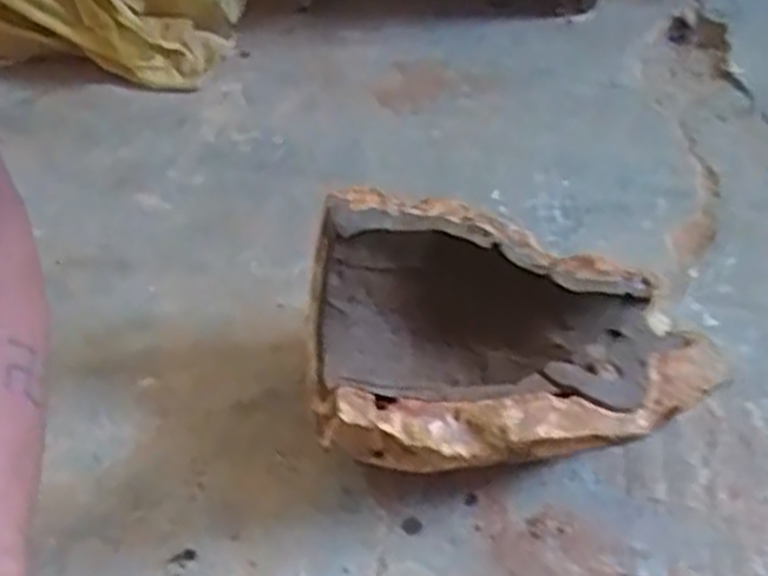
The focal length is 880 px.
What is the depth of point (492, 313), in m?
0.49
